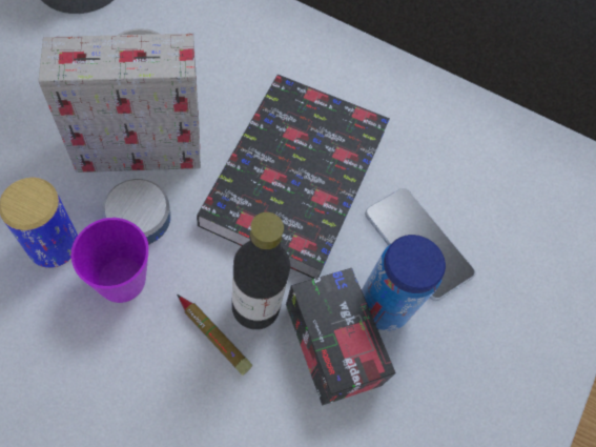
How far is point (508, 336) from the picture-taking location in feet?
2.642

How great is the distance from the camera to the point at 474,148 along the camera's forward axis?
0.921 m

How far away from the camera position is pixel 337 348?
0.703 m

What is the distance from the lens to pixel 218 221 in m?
0.792

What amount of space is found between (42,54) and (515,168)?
0.638 metres

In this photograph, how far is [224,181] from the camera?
0.818 metres

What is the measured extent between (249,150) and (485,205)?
326mm

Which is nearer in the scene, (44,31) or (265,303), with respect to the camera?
(265,303)

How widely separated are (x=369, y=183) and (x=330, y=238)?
0.122 m

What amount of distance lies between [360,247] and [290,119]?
199mm

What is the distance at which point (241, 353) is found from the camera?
0.744 meters

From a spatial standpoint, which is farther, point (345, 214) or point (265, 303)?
point (345, 214)

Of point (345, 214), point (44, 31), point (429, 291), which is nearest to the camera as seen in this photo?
point (429, 291)

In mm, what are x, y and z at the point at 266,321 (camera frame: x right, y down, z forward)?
(-37, 115, 749)

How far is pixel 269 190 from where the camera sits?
0.819 metres

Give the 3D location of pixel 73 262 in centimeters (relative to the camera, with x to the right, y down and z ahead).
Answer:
(-25.1, 4.4, 69.2)

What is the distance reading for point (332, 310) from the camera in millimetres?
721
